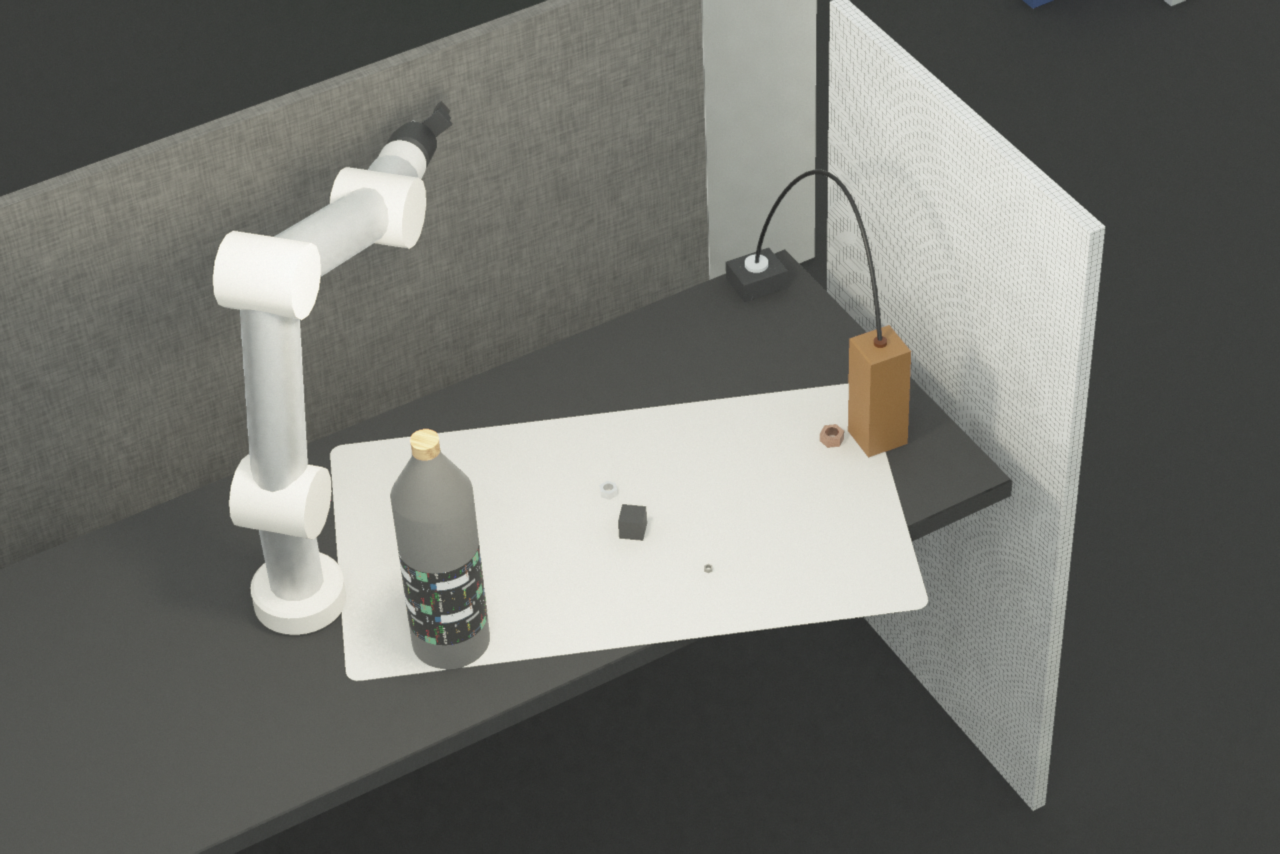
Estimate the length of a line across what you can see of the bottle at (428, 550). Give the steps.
Real size ≈ 8.6 cm
Edge pixels: (399, 555), (479, 543)
Size in pixels = √((479 - 399)² + (555 - 543)²) = 81 px
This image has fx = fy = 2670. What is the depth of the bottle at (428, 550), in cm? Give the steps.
Distance = focal length · real size / size in pixels = 2670 · 8.6 / 81 = 283.5 cm
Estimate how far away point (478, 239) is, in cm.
347.9
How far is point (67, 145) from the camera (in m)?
4.77
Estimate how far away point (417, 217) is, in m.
3.02
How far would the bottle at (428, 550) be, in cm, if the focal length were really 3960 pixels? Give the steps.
Distance = focal length · real size / size in pixels = 3960 · 8.6 / 81 = 420.4 cm
